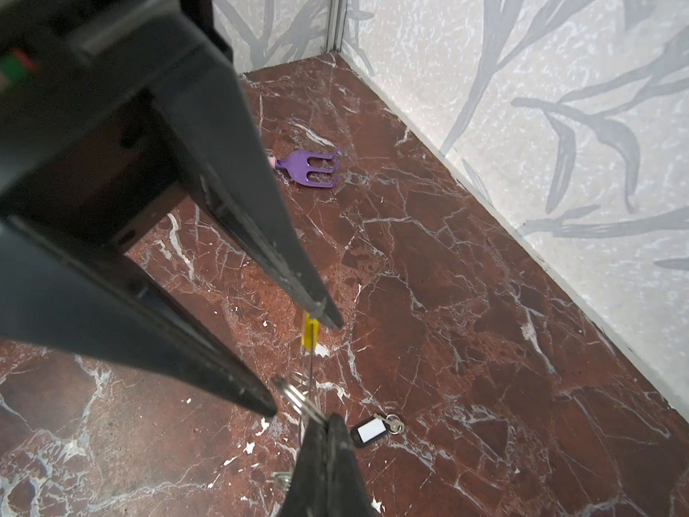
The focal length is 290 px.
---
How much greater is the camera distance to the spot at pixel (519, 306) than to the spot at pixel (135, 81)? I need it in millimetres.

388

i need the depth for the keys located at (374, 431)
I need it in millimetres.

330

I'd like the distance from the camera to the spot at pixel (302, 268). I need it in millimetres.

86

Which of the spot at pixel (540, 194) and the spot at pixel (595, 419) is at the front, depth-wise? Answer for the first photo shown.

spot at pixel (595, 419)

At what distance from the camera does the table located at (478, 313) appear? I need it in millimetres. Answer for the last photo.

430

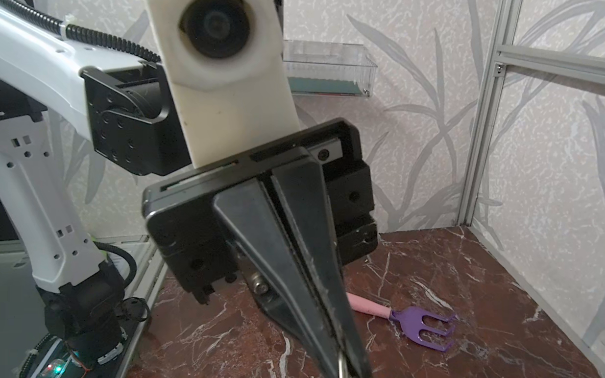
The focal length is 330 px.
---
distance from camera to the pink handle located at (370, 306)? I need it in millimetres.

568

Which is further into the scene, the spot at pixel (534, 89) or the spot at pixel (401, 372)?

spot at pixel (534, 89)

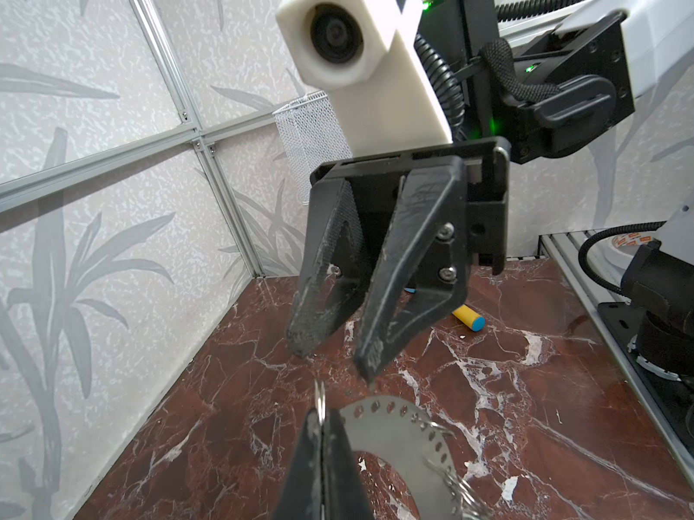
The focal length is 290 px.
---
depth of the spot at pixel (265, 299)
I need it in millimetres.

712

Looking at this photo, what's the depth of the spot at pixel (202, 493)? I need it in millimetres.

374

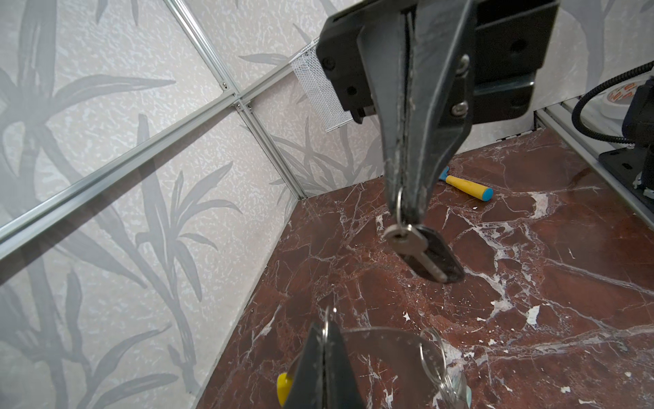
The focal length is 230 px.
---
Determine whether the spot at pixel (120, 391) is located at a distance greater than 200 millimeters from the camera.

Yes

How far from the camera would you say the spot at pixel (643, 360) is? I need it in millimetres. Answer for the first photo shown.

445

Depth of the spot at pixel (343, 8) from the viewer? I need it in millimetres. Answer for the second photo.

670

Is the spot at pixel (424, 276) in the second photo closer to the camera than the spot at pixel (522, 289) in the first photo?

No

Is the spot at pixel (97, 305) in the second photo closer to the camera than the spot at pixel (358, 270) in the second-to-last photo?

No

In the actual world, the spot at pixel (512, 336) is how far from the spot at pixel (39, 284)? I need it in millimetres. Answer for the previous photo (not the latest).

721

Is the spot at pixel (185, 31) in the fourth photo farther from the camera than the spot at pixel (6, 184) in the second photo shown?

Yes

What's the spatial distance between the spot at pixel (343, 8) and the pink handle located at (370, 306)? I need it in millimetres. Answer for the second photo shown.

543

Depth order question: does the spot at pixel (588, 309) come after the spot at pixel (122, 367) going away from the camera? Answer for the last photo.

No

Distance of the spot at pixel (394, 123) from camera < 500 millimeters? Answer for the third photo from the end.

No

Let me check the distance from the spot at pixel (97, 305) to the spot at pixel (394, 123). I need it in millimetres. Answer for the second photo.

639

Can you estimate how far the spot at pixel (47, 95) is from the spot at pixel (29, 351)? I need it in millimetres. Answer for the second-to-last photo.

368

